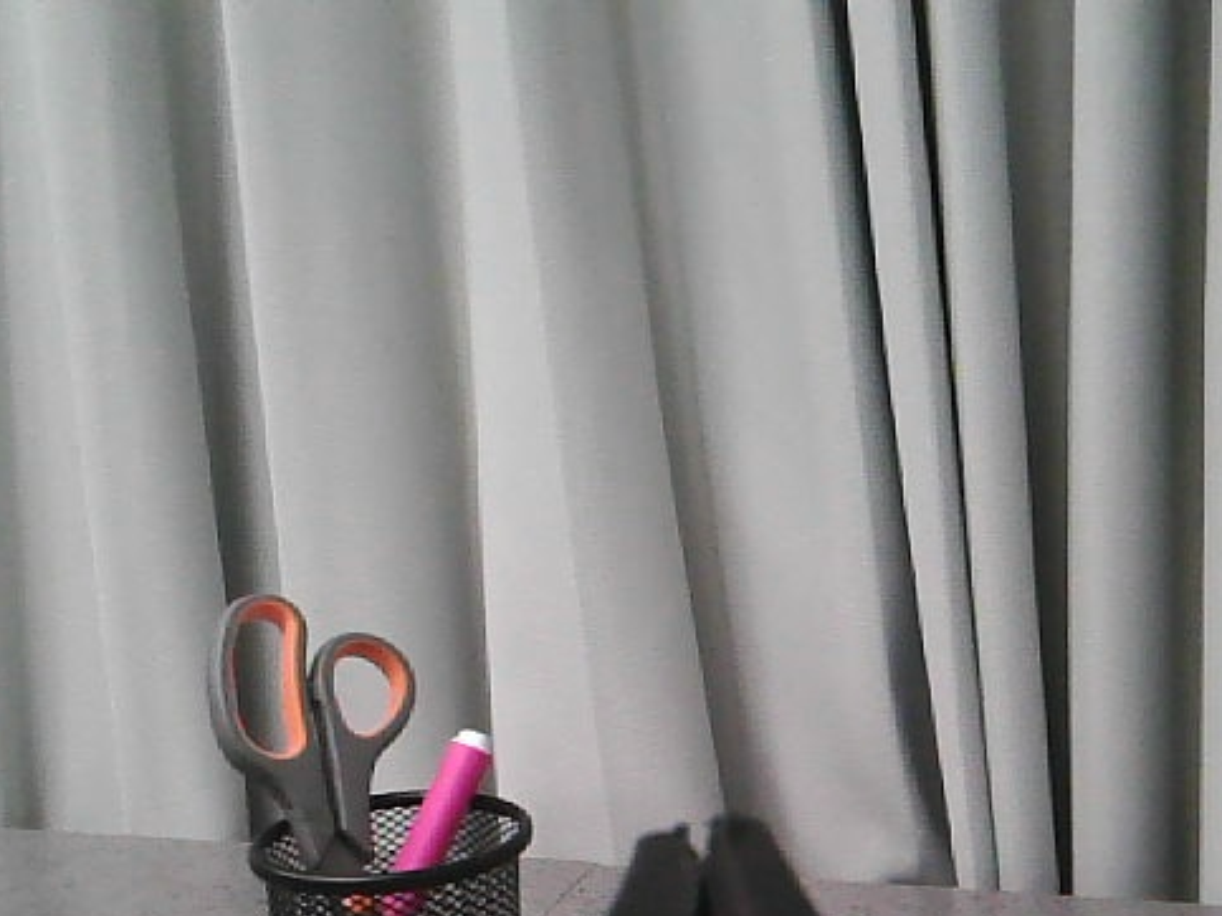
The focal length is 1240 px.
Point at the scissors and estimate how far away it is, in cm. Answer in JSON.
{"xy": [320, 778], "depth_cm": 42.8}
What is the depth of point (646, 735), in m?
0.649
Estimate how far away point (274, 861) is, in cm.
40.1
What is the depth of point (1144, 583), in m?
0.605
